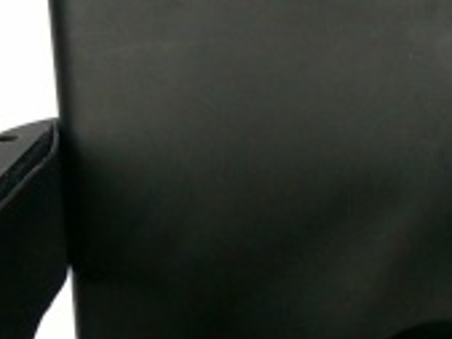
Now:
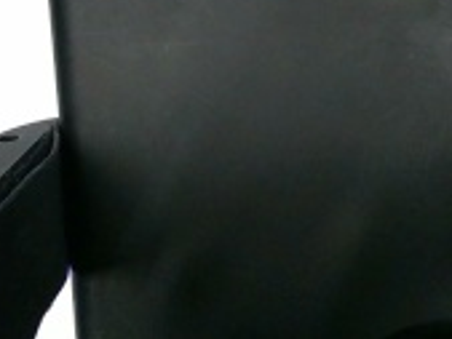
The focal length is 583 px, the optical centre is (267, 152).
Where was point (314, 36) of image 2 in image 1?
moved
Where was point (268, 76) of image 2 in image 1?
moved
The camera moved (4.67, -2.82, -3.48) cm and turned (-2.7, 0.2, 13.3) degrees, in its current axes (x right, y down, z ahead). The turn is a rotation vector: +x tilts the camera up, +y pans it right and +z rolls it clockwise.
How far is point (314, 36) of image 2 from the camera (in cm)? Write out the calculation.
Same point in image 1: it moved, so can't triangulate
Depth by eye ~ 7.8 cm
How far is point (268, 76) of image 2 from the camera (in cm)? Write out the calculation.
Same point in image 1: it moved, so can't triangulate
Depth by eye ~ 7.9 cm
